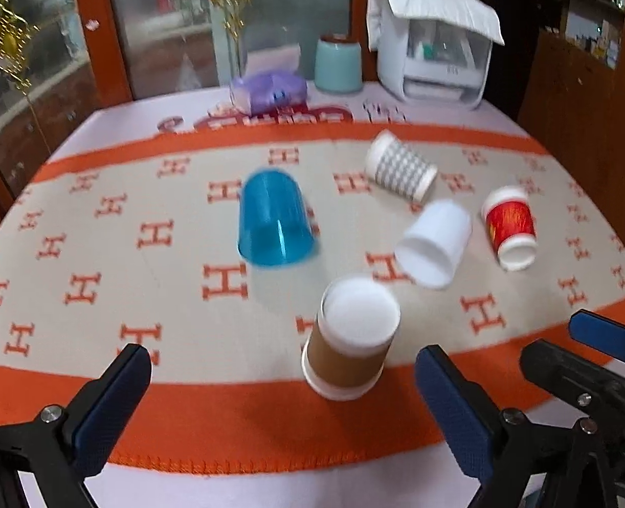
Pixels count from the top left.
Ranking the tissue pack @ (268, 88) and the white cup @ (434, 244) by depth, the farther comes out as the tissue pack.
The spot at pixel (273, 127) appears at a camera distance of 21 in.
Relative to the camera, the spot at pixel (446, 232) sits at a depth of 12 in.
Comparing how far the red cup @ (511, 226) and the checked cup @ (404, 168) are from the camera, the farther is the checked cup.
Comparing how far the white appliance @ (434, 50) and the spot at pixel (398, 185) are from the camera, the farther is the white appliance @ (434, 50).
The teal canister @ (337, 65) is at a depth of 24 in.
